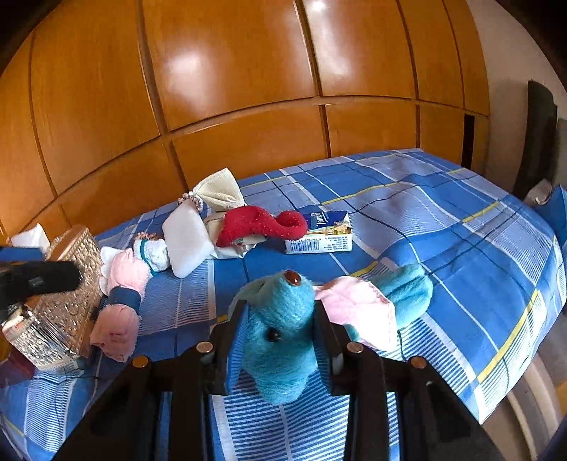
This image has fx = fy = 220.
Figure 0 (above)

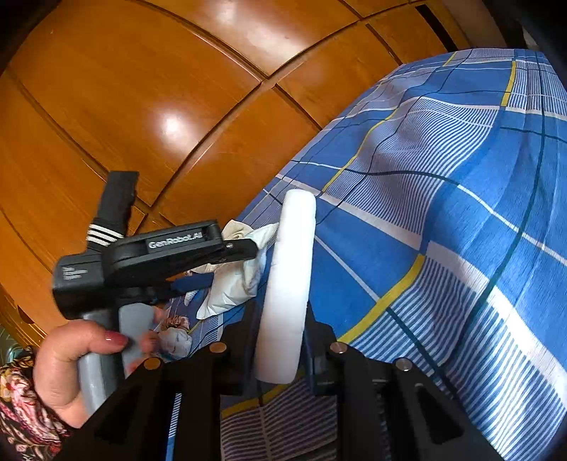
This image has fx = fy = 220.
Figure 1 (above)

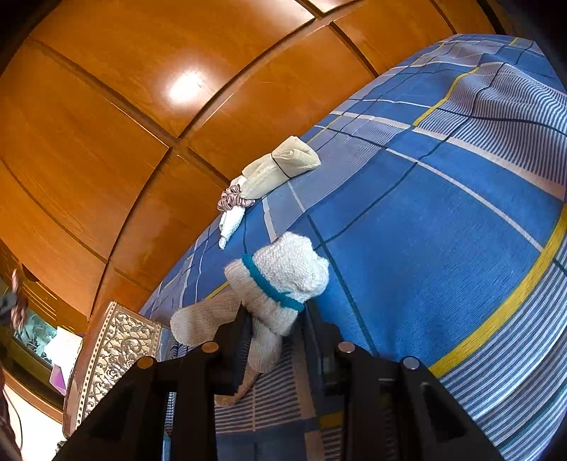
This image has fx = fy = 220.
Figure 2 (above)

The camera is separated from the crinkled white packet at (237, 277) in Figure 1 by 205 millimetres.
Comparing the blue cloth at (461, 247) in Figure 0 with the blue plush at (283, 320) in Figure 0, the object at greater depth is the blue cloth.
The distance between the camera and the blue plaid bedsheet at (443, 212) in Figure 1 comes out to 86 millimetres.
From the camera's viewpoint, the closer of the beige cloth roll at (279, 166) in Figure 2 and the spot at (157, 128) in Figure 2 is the beige cloth roll at (279, 166) in Figure 2.
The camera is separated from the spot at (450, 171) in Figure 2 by 102 millimetres.
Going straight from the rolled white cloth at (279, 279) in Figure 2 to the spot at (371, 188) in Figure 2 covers 103 millimetres.
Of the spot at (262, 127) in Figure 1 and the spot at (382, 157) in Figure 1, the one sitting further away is the spot at (262, 127) in Figure 1.
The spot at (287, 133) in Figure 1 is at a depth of 436 millimetres.
